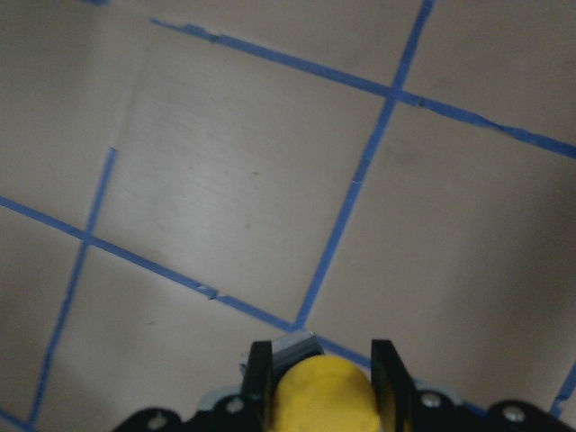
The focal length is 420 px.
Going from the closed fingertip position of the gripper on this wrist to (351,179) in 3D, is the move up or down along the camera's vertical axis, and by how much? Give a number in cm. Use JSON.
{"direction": "up", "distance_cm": 9.2}

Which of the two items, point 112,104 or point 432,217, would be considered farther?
point 112,104

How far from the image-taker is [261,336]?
0.41m

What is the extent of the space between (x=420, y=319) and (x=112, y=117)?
35.9cm

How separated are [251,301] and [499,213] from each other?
23.9 centimetres

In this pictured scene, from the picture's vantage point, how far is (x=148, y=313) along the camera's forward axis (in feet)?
1.44

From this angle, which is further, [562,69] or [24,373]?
[24,373]

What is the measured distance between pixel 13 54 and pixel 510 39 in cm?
48.8

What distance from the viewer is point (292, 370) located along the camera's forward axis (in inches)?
5.92

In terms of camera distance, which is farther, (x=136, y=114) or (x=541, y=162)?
(x=136, y=114)

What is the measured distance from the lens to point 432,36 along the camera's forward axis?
0.35 meters

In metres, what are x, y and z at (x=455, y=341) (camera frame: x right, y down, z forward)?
(0.150, 0.111, 0.374)

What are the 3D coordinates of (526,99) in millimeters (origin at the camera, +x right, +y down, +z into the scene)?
(195, -97, 341)

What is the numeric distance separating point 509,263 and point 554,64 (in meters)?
0.17

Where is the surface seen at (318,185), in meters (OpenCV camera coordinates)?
(0.027, -0.029, 0.386)

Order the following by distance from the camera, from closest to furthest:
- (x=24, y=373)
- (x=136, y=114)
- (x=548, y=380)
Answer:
(x=548, y=380)
(x=136, y=114)
(x=24, y=373)

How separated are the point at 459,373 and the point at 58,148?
0.46 meters

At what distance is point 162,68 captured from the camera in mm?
409

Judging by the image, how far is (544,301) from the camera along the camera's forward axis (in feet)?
1.17

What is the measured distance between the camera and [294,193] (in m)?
0.39

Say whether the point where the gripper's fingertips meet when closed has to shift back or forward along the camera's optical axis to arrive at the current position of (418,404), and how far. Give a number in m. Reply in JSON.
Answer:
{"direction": "back", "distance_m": 0.050}

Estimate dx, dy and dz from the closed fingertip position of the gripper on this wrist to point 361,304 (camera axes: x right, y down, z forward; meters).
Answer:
(0.055, 0.024, 0.229)

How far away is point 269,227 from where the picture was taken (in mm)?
401

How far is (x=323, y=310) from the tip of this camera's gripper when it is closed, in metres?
0.24

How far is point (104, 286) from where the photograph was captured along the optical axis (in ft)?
1.46

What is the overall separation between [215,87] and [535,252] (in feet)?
1.05

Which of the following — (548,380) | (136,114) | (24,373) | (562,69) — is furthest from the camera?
(24,373)
